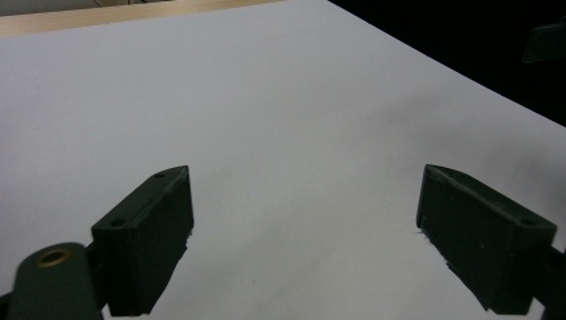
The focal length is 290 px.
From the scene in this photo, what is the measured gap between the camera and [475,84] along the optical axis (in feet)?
1.460

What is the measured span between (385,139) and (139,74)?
272 mm

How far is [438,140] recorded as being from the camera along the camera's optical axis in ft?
1.087

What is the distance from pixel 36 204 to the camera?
190 millimetres

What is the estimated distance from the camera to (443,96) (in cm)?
40.1

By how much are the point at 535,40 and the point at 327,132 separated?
0.576 feet

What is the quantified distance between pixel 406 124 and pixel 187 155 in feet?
0.818

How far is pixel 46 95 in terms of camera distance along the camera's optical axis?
25.8cm

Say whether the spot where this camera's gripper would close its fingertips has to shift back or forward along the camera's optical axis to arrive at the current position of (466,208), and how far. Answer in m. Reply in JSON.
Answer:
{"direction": "back", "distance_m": 0.044}

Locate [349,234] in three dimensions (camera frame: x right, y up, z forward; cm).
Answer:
(5.1, -5.7, 22.4)

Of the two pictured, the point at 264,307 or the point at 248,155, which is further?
the point at 248,155

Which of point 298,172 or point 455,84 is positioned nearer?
point 298,172

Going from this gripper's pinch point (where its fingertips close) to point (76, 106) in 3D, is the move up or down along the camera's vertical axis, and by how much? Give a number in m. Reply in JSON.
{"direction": "up", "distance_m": 0.056}

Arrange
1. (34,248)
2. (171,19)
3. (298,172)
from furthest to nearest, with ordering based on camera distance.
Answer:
(171,19) → (298,172) → (34,248)

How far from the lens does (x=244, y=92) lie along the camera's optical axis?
1.054ft

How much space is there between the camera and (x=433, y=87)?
1.362 ft

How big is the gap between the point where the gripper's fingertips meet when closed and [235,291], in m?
0.106

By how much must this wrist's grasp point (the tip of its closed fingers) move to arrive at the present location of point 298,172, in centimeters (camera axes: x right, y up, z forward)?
(0.4, -0.3, 14.3)

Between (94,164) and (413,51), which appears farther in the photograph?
(413,51)

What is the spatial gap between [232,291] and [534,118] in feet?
1.522

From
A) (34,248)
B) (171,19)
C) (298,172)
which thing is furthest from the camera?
(171,19)

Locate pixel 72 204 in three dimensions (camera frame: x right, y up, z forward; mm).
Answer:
(-143, -30, 195)

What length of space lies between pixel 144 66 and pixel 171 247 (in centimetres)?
29.7

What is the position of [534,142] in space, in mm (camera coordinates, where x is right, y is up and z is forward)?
(316, 23, 361)

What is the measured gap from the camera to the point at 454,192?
0.073 meters

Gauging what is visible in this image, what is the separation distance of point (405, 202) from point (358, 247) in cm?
7.2

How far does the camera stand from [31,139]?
8.79 inches
